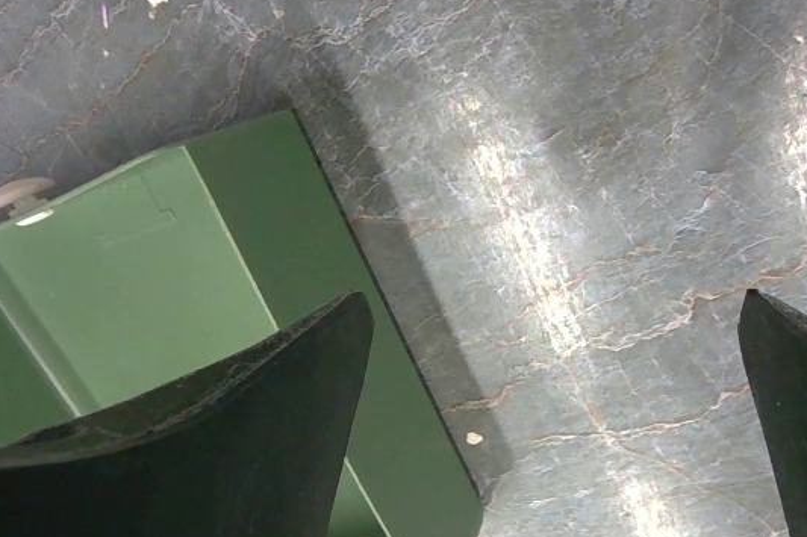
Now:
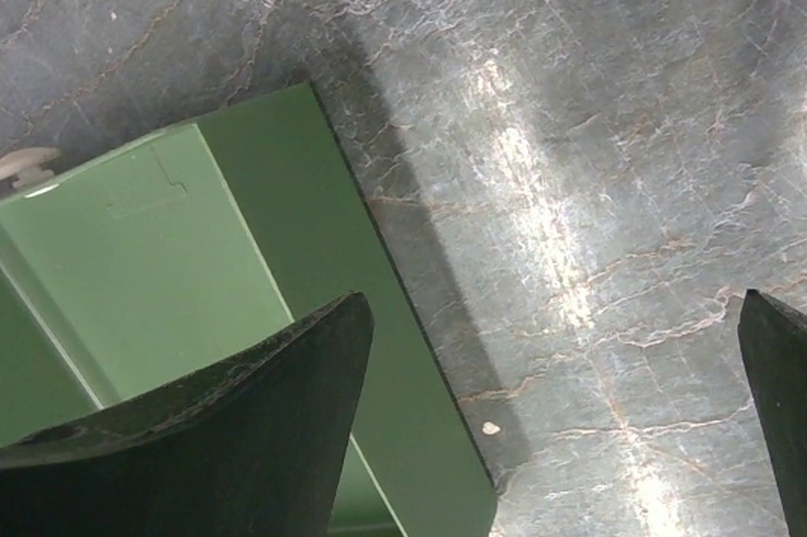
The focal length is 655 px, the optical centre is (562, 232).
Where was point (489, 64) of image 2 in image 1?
[460, 86]
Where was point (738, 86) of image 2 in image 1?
[690, 99]
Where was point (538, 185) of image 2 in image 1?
[509, 198]
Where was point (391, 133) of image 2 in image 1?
[369, 155]
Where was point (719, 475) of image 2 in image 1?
[696, 475]
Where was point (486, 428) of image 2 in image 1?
[470, 438]
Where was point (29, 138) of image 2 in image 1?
[24, 171]
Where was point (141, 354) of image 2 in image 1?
[132, 379]
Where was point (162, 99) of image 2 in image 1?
[152, 129]
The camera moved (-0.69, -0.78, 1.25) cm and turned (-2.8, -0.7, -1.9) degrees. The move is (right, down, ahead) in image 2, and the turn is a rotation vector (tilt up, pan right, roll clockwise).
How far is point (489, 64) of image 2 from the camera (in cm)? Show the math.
In image 1: (460, 86)
Lens distortion: small
Corrected for the turn = (460, 86) rotated by (2.8, 0.7, 1.9) degrees = (472, 49)
Shift in x = 472 - 489 = -17 px
Pixels from centre = 472 - 562 = -90 px
Depth = (focal length * move right - pixels from centre * move ahead) / shift = (655 * (-0.69) - (-90) * 1.25) / (-17) = (-451.95 - (-112.5)) / (-17) = -339.45 / (-17) = 20.0 cm
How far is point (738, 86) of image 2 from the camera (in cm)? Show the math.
In image 1: (690, 99)
Lens distortion: small
Corrected for the turn = (690, 99) rotated by (2.8, 0.7, 1.9) degrees = (705, 69)
Shift in x = 705 - 738 = -33 px
Pixels from centre = 705 - 562 = 143 px
Depth = (focal length * move right - pixels from centre * move ahead) / shift = (655 * (-0.69) - 143 * 1.25) / (-33) = (-451.95 - 178.75) / (-33) = -630.7 / (-33) = 19.1 cm
